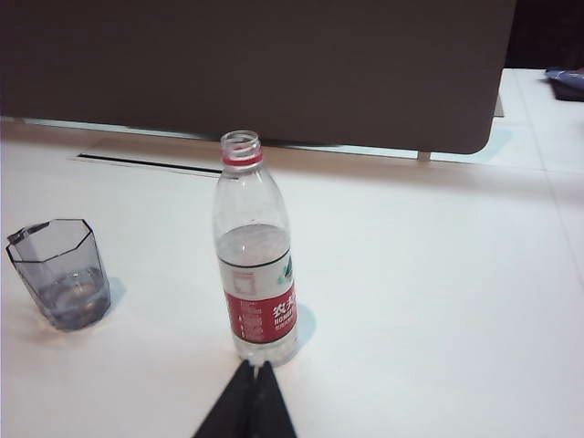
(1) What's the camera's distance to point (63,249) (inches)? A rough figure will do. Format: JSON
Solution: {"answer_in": 19}
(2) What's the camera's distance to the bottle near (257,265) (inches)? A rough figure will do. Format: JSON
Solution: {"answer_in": 13}
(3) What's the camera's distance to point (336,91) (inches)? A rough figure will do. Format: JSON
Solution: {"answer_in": 29}
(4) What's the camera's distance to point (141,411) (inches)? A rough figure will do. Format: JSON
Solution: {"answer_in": 15}
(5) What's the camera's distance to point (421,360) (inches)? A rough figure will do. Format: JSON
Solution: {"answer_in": 16}
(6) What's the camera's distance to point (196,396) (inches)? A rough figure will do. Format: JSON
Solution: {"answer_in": 15}
